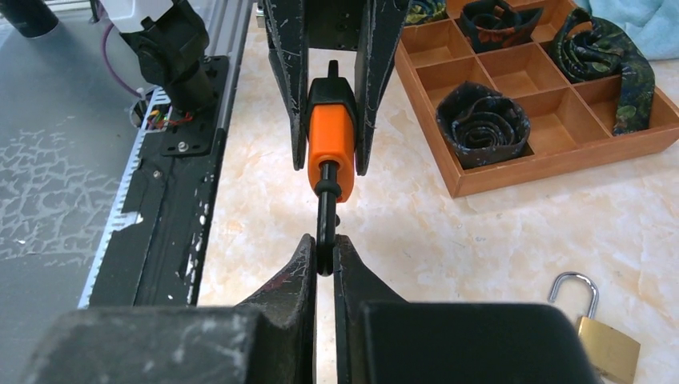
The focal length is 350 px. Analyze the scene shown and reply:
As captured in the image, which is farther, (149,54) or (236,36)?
(236,36)

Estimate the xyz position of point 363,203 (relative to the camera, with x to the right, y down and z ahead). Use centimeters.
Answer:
(2.9, 1.1, 41.5)

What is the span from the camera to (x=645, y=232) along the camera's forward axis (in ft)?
1.191

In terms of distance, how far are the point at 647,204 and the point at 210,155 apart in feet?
1.734

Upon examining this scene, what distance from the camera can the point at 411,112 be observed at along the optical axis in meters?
0.478

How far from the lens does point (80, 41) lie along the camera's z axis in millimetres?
634

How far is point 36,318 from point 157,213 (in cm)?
16.4

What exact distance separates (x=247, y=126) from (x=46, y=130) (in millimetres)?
317

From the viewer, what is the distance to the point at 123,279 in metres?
0.389

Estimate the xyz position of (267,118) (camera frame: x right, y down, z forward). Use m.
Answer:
(-0.104, -0.111, 0.501)

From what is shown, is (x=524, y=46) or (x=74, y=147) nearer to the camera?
(x=524, y=46)

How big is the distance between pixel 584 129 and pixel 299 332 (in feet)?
1.556

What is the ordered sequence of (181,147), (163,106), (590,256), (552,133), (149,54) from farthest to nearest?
(163,106) > (181,147) > (552,133) > (149,54) > (590,256)

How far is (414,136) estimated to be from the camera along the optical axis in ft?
1.500

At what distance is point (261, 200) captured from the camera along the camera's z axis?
432 mm

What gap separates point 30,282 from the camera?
0.399 metres

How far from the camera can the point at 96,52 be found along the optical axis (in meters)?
0.613

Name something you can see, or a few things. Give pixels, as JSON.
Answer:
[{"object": "black cable pin", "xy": [325, 216]}]
